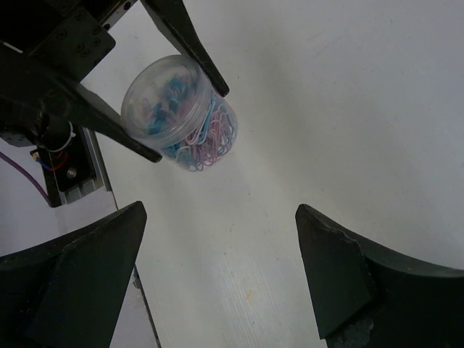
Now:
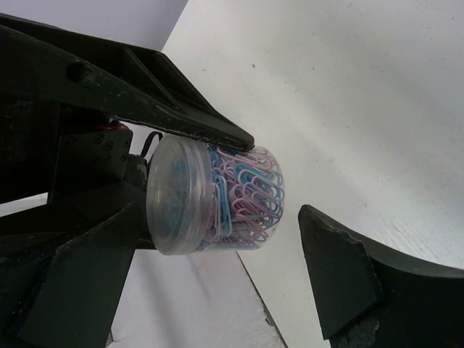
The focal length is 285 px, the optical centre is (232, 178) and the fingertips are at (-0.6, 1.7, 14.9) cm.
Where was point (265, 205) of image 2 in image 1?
[224, 137]
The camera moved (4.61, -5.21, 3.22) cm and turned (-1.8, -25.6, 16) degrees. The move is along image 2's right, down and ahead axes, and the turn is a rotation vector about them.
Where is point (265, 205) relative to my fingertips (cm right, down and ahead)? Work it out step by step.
Match in image 1: (224, 137)
Lens distortion: small
Corrected for the turn = (224, 137) rotated by (1.8, 25.6, -16) degrees = (343, 109)
Shift in y = 109 - 205 = -96 px
Pixels from centre = 109 - 178 = -69 px
Depth = (focal length * move down - pixels from centre * move ahead) / shift = (285 * (-5.21) - (-69) * 3.22) / (-96) = (-1484.85 - (-222.18)) / (-96) = -1262.67 / (-96) = 13.2 cm
Right of the camera = (x - centre x) * depth / focal length = (265 - 232) * 13.2 / 285 = 1.5 cm
Down from the camera = (y - centre y) * depth / focal length = (205 - 178) * 13.2 / 285 = 1.3 cm
Offset = (right, down, depth) - fingertips = (1.5, 1.3, 13.2) - (-0.6, 1.7, 14.9) = (2.1, -0.4, -1.7) cm
Between the fingers? maybe
